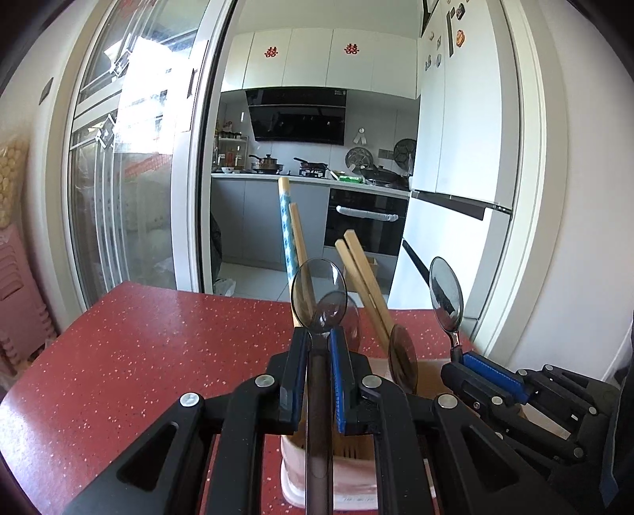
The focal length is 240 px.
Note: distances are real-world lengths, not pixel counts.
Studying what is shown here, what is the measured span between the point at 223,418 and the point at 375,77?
84.41 inches

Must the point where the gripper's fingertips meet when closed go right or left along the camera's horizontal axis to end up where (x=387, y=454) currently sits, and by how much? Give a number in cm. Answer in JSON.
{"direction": "right", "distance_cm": 1.8}

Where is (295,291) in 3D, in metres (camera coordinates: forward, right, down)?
(0.140, -0.014, 0.012)

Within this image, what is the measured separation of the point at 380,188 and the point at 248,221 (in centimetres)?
105.8

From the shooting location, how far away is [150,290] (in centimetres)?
43.6

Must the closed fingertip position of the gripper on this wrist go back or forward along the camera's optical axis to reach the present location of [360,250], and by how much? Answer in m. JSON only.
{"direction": "forward", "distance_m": 0.027}

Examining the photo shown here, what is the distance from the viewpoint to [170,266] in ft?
1.839

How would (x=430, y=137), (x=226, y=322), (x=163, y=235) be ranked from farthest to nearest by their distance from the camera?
(x=430, y=137)
(x=163, y=235)
(x=226, y=322)

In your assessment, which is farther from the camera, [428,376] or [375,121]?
[375,121]

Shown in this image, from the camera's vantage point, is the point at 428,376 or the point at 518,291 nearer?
the point at 428,376

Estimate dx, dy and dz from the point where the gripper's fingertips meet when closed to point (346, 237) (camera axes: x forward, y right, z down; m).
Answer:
(0.027, 0.018, -0.056)

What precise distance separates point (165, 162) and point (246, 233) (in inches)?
59.81

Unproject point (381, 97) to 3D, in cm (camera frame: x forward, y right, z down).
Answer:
(159.2, 50.4, -141.8)

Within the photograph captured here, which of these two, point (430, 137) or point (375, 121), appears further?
point (375, 121)

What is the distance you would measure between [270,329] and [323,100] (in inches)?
77.60

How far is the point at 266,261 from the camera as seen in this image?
1985 mm

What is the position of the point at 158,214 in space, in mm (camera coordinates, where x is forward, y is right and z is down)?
(510, -409, -143)

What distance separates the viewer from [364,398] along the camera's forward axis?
74 millimetres

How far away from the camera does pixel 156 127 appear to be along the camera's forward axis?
0.381 meters

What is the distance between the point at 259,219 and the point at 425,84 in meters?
1.509

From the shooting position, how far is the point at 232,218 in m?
1.886

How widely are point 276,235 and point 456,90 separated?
1.595m

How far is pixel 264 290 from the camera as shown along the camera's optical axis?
5.507 ft

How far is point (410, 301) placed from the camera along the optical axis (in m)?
0.996

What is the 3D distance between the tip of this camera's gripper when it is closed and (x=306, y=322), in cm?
1.0

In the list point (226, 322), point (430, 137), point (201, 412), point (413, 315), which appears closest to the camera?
point (201, 412)

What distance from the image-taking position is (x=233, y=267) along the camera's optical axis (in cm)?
196.9
